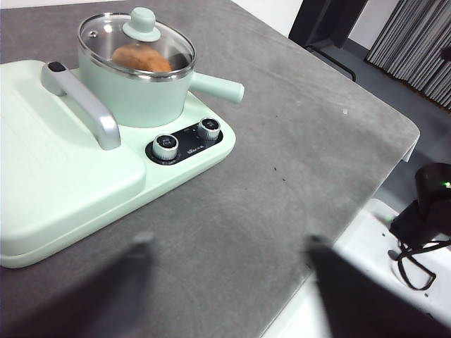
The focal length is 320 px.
Determine if the end effector, advanced 0.5 m along its pointing direction, would still be short of the potato at (141,59).
Options: No | Yes
=> No
lateral delta fingertips to the potato at (141,59)
Options: 0.121 m right | 0.121 m left
=> 0.121 m left
Report the lid at (137,40)'s offset above or below the gripper's aim line in the gripper's frame.
Options: 0.082 m up | 0.082 m down
=> 0.082 m up
Check the distance from my fingertips to the steamer at (138,95).
Options: 0.239 m | 0.341 m
=> 0.341 m
